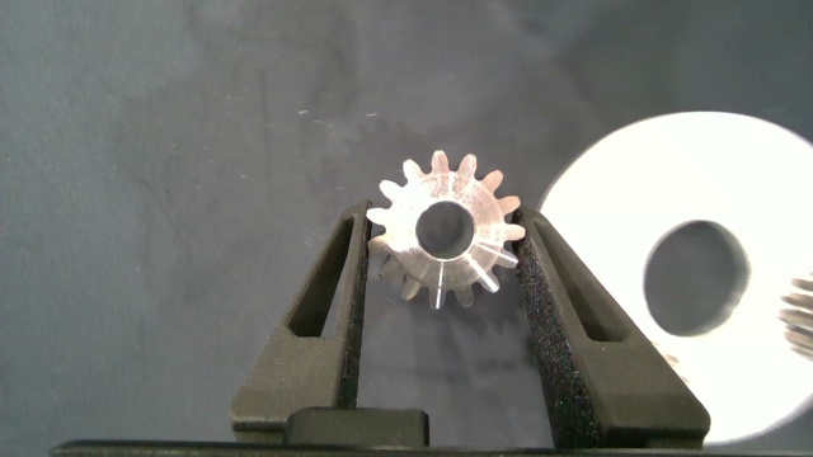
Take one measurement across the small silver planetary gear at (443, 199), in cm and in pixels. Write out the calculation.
Real span ≈ 3.7 cm
Edge pixels: (439, 151), (451, 290)
Span in pixels = √((451 − 439)² + (290 − 151)²) = 140 px
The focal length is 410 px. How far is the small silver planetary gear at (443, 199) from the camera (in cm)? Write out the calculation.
Distance from the camera = focal length × real span ÷ span in pixels = 410 × 3.7 ÷ 140 = 10.8 cm
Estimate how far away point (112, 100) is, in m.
0.174
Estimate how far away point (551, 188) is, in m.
0.175
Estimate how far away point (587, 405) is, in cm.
6.9
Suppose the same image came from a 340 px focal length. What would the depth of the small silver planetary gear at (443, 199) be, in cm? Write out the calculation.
Distance from the camera = focal length × real span ÷ span in pixels = 340 × 3.7 ÷ 140 = 9.0 cm
